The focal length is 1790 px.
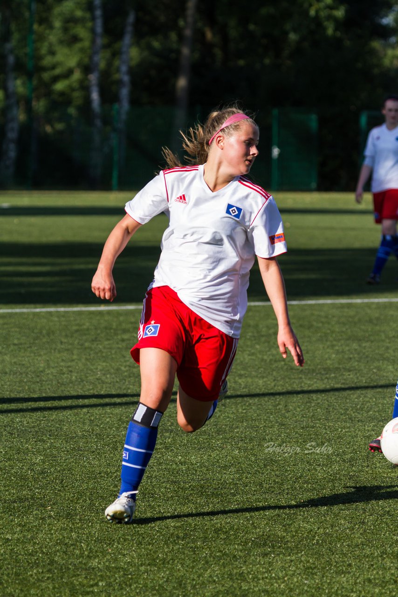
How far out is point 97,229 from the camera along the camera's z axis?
124 ft

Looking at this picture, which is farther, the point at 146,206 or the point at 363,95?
the point at 363,95

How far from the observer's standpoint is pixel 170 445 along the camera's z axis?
9.80 metres

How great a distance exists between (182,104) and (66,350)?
214 ft

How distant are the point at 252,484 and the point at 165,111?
210ft

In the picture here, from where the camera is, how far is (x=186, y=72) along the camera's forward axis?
7944 cm

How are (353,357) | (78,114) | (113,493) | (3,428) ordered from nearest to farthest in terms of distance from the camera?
1. (113,493)
2. (3,428)
3. (353,357)
4. (78,114)

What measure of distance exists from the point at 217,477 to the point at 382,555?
6.39 feet

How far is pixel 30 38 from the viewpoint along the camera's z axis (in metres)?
69.4

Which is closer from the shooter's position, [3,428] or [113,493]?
[113,493]

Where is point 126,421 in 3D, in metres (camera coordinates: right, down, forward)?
(-0.43, 0.73, 10.71)

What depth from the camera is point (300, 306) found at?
1980 centimetres

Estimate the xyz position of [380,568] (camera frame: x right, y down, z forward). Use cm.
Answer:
(67, 100, 662)

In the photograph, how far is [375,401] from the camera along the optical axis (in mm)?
11805

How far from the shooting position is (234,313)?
816cm

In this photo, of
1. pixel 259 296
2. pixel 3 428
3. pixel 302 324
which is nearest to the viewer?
pixel 3 428

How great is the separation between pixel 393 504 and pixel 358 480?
2.16ft

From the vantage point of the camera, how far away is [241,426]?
415 inches

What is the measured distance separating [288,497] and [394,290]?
14.5 m

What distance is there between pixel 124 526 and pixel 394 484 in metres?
1.74

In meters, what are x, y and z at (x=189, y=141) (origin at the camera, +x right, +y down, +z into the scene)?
(-0.05, -0.77, 8.82)

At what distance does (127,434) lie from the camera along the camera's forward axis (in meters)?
7.54
